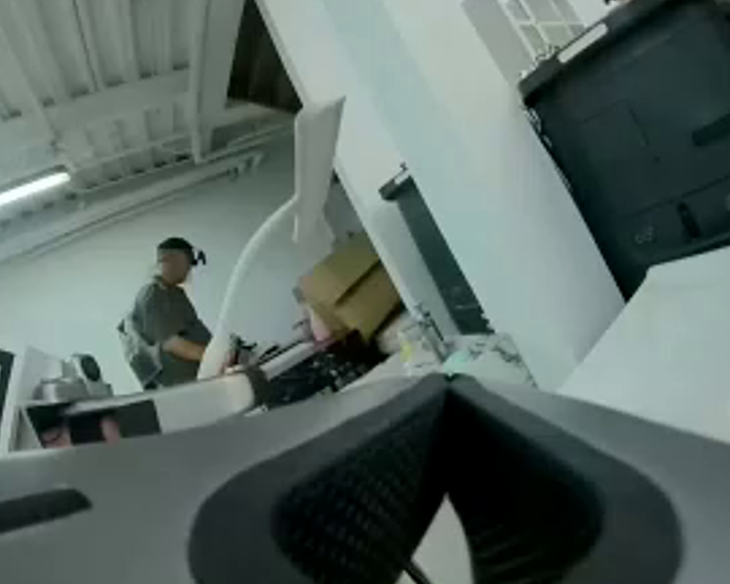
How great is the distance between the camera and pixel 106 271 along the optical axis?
3.901m

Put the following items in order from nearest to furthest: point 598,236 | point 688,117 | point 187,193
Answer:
point 688,117 → point 598,236 → point 187,193

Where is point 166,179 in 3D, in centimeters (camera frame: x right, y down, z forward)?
(-209.0, -106.7, 404.6)

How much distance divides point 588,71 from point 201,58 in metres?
2.499

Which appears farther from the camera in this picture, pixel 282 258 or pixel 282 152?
pixel 282 152

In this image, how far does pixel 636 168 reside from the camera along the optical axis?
743 millimetres

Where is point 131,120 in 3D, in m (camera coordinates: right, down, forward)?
(-2.032, -1.327, 3.115)

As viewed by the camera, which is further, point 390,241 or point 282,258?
point 282,258

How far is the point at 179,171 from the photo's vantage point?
408.8 centimetres

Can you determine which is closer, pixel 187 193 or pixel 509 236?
pixel 509 236

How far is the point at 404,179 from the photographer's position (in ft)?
4.512

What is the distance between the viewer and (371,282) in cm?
211.1

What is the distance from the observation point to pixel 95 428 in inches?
8.37

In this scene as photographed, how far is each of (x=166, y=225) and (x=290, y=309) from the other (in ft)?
5.248

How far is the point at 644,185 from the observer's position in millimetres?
745

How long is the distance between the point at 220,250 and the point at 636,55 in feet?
13.468

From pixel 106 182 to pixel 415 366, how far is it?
4.197 meters

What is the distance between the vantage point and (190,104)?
2891 mm

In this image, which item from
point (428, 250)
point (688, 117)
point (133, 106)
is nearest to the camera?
point (688, 117)

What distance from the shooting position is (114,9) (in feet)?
6.073

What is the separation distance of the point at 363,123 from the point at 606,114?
1.085 metres

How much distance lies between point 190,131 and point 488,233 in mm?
3283

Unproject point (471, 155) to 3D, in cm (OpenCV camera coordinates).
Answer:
(21.3, -27.2, 77.0)
